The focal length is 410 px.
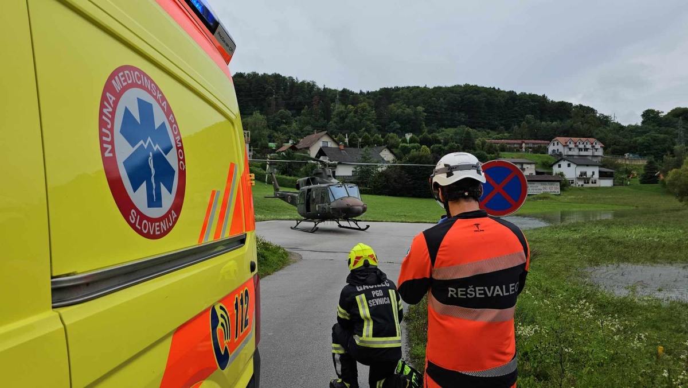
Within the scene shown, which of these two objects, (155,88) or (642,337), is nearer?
(155,88)

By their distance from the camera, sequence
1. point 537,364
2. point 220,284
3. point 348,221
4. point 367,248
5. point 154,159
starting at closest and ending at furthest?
point 154,159, point 220,284, point 367,248, point 537,364, point 348,221

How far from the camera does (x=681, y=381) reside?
383 centimetres

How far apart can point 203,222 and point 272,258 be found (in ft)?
30.1

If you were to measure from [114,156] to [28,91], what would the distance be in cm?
35

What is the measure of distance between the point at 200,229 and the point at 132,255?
0.61 meters

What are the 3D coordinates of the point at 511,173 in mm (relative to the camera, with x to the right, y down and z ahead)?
(1793, -224, 4355)

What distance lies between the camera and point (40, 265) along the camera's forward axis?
1.01m

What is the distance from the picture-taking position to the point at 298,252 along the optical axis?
544 inches

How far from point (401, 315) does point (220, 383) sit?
5.98ft

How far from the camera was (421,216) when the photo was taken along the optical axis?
3491 cm

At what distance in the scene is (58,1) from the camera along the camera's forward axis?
1.15m

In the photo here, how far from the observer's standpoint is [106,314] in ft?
3.98

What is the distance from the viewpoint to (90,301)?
1172mm

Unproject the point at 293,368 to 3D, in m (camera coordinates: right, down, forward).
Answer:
(-0.54, 1.87, 4.36)

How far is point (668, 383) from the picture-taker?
3795 millimetres

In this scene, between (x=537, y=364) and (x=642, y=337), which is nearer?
(x=537, y=364)

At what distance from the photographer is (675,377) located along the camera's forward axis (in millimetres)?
3908

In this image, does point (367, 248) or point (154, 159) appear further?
point (367, 248)

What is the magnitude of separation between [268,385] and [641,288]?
823 centimetres

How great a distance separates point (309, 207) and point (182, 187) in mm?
19403

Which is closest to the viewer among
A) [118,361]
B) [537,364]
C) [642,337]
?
[118,361]

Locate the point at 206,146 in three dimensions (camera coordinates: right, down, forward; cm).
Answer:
(-73, -25, 216)
